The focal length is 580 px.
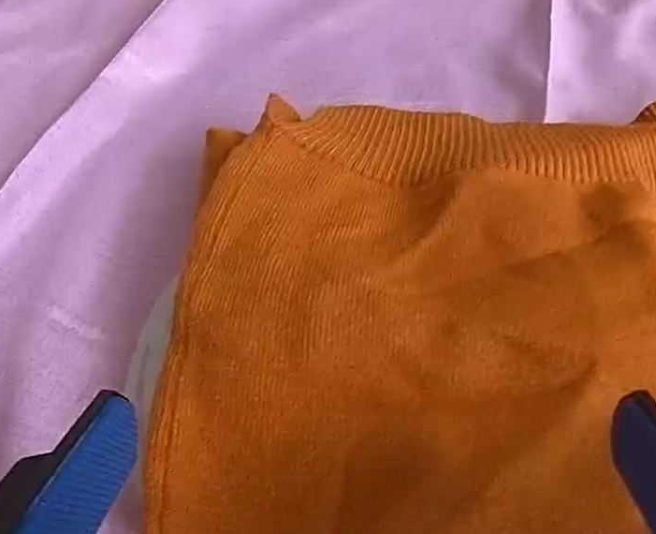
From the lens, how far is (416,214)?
0.688ft

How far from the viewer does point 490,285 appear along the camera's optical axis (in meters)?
0.180

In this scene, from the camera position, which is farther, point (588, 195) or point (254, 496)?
point (588, 195)

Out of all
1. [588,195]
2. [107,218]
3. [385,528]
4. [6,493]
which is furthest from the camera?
[107,218]

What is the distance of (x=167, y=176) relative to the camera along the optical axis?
0.257 meters

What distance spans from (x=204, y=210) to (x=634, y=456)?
0.154m

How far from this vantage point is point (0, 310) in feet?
0.669

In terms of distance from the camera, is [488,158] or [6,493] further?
[488,158]

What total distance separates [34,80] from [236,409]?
0.934 ft

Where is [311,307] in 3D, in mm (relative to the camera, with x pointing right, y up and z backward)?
(-5, -12, -171)

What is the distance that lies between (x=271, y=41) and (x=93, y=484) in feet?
0.961

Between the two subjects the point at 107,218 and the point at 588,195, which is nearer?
the point at 588,195

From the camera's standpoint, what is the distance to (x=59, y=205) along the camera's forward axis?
0.244 meters

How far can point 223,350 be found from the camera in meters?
0.163

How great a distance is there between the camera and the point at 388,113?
242 mm

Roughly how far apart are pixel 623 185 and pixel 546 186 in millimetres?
37

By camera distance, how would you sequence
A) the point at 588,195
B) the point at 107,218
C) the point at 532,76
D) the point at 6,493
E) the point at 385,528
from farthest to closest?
the point at 532,76
the point at 107,218
the point at 588,195
the point at 385,528
the point at 6,493

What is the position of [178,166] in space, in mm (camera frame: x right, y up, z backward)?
(-71, 46, -261)

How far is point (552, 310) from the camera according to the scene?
170 mm

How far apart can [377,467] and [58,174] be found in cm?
20.1

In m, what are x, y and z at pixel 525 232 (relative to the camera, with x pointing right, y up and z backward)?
(0.070, 0.012, -0.195)

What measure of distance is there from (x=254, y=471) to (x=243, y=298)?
2.07 inches

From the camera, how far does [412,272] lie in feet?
0.614
